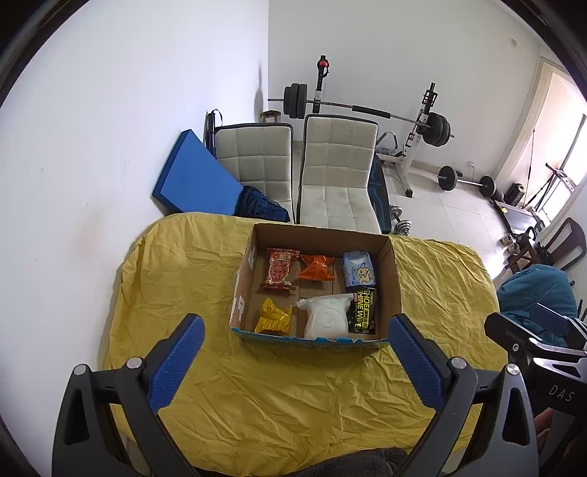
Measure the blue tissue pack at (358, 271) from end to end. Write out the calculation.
Real span ≈ 9.2 cm
Edges: (355, 251), (361, 288)
Apparent span = √((361 − 355)² + (288 − 251)²) = 37 px
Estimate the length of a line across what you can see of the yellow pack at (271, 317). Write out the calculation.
Real span ≈ 6.8 cm
Edges: (259, 314), (290, 324)
Apparent span = √((290 − 259)² + (324 − 314)²) = 33 px
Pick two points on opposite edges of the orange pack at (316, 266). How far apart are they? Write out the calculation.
Real span ≈ 5.9 cm
Edges: (316, 255), (316, 281)
Apparent span = 281 − 255 = 26 px
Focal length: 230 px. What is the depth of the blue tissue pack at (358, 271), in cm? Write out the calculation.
Distance = focal length × real span ÷ apparent span = 230 × 9.2 ÷ 37 = 57.2 cm
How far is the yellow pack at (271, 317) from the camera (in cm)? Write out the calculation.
Distance = focal length × real span ÷ apparent span = 230 × 6.8 ÷ 33 = 47.4 cm
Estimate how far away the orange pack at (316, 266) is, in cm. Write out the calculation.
Distance = focal length × real span ÷ apparent span = 230 × 5.9 ÷ 26 = 52.2 cm
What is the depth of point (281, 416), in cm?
36.4
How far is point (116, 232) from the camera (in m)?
0.453
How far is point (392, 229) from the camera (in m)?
1.598
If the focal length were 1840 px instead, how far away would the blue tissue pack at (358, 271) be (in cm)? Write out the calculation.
Distance = focal length × real span ÷ apparent span = 1840 × 9.2 ÷ 37 = 457.5 cm
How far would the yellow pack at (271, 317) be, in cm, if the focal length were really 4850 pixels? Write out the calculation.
Distance = focal length × real span ÷ apparent span = 4850 × 6.8 ÷ 33 = 999.4 cm
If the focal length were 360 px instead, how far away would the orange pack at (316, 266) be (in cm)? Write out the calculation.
Distance = focal length × real span ÷ apparent span = 360 × 5.9 ÷ 26 = 81.7 cm
